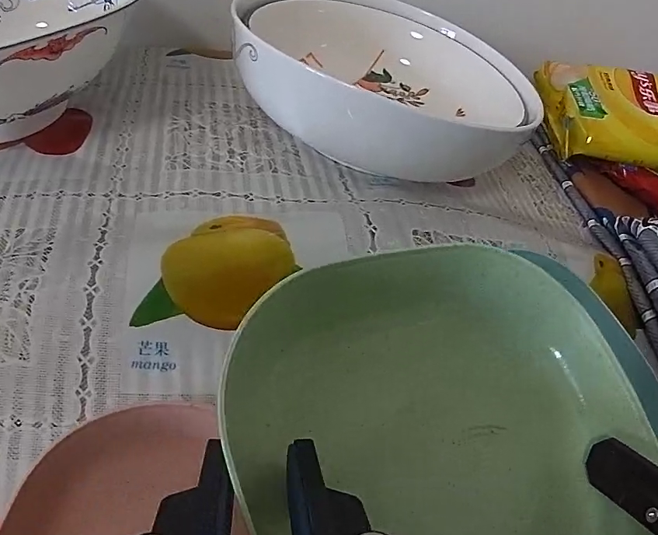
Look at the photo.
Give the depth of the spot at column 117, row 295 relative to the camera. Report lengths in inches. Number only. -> 6.9
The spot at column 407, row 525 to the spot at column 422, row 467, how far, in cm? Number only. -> 1.9
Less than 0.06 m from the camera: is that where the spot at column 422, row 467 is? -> No.
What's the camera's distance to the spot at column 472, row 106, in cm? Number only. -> 31.6
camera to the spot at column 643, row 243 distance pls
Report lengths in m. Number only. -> 0.270
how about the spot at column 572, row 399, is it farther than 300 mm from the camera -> No.
